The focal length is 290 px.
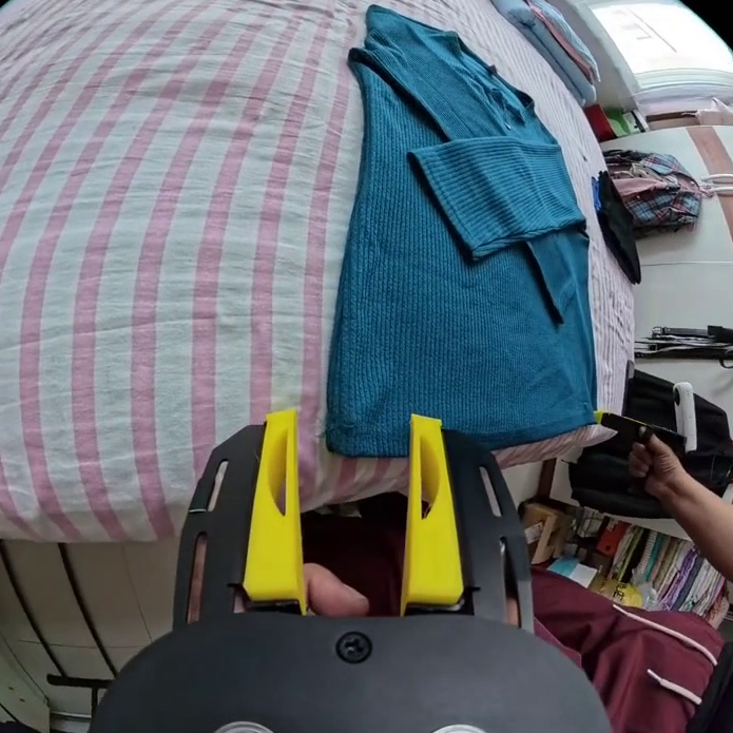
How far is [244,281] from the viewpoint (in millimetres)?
180

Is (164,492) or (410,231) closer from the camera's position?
(164,492)

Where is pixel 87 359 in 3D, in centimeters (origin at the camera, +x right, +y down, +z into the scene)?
(-15.6, -1.2, 12.1)

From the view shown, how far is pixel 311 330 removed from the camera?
0.20 meters

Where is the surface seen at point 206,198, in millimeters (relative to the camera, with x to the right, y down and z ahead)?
(-105, -119, 169)

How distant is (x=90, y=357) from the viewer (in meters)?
0.12

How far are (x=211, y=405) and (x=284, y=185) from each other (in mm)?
170

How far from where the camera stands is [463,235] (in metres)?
0.29

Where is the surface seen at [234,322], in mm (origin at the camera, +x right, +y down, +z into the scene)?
(-82, -30, 175)

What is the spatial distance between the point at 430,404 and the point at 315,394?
0.11 meters

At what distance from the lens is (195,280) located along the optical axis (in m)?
0.16

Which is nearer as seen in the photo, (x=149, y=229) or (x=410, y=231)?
(x=149, y=229)

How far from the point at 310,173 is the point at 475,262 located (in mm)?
189

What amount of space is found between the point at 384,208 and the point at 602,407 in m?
0.69

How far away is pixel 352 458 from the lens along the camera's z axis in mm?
221

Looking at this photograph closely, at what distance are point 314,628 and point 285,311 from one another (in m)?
0.18

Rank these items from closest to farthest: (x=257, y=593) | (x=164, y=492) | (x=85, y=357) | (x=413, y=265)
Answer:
(x=257, y=593), (x=85, y=357), (x=164, y=492), (x=413, y=265)

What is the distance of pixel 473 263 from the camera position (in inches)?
11.92

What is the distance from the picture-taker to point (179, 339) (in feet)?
0.51

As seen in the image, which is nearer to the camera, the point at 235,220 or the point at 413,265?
the point at 235,220

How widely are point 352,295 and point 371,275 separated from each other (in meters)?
0.03

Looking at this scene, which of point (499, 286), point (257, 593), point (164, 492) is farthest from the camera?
point (499, 286)

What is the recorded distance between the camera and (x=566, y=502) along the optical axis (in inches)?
59.71
